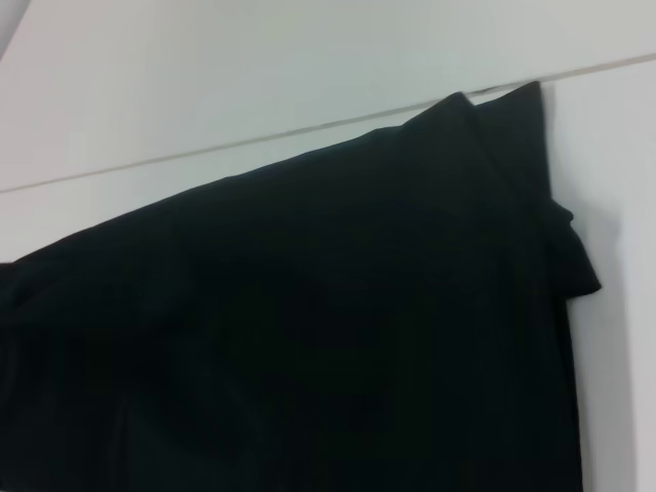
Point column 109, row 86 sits 26 in from the camera.
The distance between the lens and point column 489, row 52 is 15 in.
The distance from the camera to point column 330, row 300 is 14 in.
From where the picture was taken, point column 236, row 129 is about 20 in away.
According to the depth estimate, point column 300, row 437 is 13 in from the camera.
